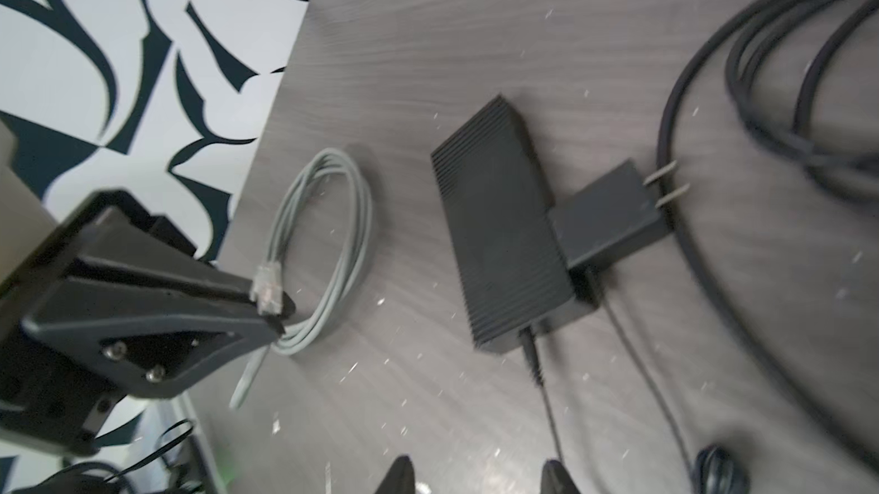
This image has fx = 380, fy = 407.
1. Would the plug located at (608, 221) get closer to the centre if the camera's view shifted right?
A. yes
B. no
A
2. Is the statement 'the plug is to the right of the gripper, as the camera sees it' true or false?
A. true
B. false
A
